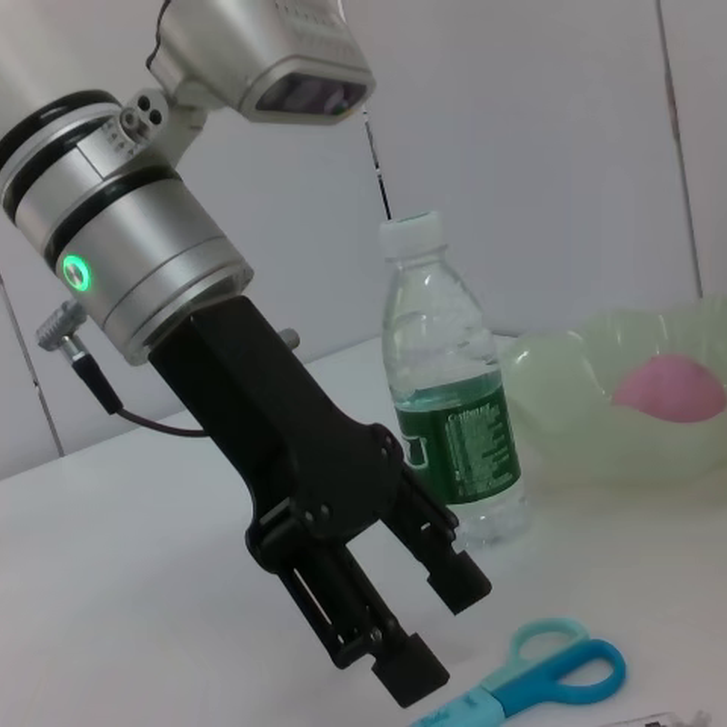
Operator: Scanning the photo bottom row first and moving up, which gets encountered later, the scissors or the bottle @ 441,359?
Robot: The bottle
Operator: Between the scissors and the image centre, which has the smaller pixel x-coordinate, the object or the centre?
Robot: The centre
